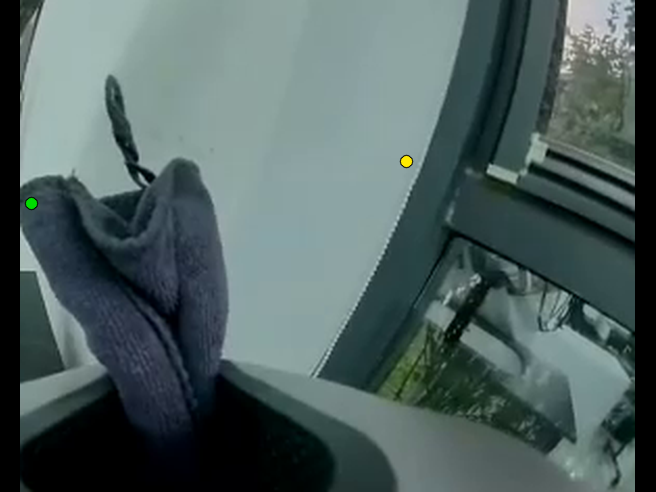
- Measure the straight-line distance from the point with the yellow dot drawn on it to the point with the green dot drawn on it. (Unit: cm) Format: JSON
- {"result_cm": 30.1}
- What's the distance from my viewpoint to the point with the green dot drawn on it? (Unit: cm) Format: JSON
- {"result_cm": 6.1}
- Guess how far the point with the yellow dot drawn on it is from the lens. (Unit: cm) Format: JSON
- {"result_cm": 30.9}
